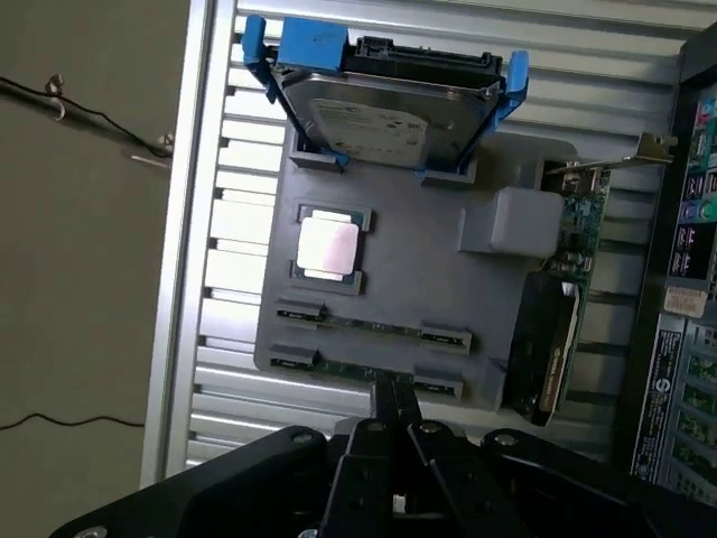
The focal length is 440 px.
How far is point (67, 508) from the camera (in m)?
1.348
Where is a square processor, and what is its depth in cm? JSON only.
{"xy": [327, 243], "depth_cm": 32.4}
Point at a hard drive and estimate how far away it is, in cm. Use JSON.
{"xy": [382, 123], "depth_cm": 23.2}
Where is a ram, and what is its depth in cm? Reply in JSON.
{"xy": [371, 325], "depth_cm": 33.2}
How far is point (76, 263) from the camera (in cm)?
128.7
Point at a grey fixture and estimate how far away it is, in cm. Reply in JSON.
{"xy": [425, 280], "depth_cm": 33.5}
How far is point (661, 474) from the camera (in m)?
0.318
